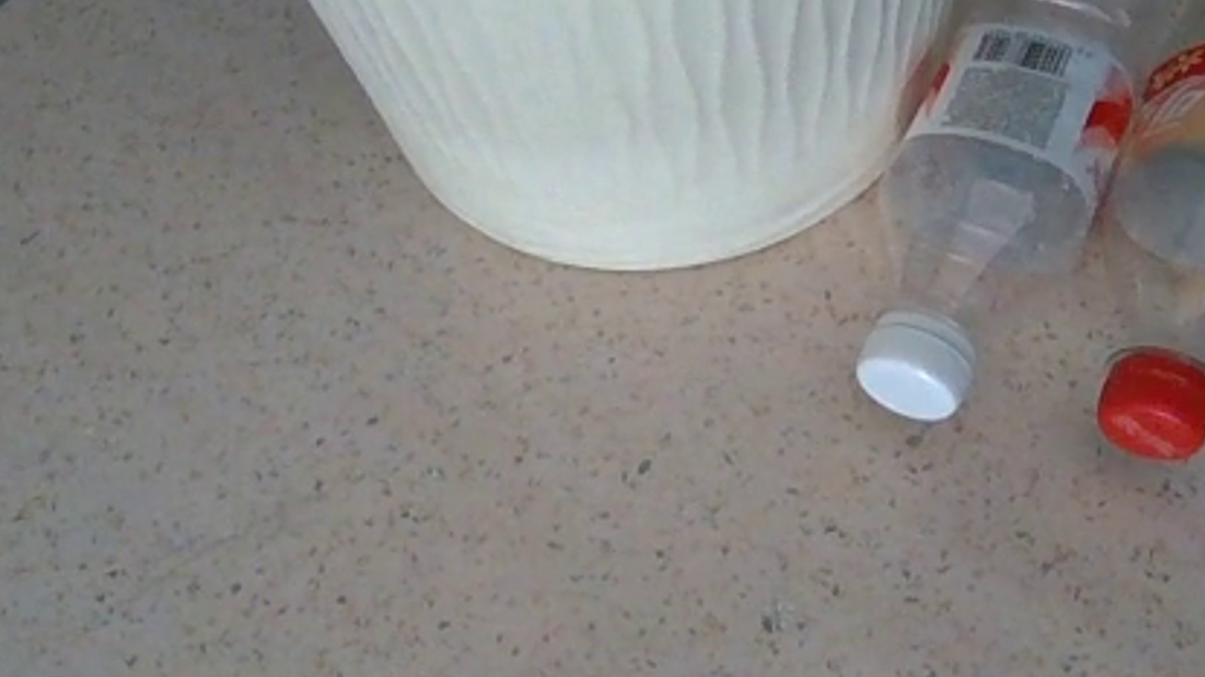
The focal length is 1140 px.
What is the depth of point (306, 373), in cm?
39.5
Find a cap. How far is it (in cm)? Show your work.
Location: (1159, 393)
Edges: (1141, 457), (1175, 355)
Apparent size = sqrt((1175 - 1141)^2 + (457 - 355)^2) = 108 px
Physical size ≈ 3.0 cm
Depth = focal length * physical size / apparent size = 1140 * 3.0 / 108 = 31.7 cm
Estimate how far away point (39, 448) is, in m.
0.391
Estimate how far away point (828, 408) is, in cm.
36.6
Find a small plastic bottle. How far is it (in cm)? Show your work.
Location: (1000, 175)
Edges: (935, 85), (1111, 167)
Apparent size = sqrt((1111 - 935)^2 + (167 - 85)^2) = 194 px
Physical size ≈ 5.9 cm
Depth = focal length * physical size / apparent size = 1140 * 5.9 / 194 = 34.7 cm
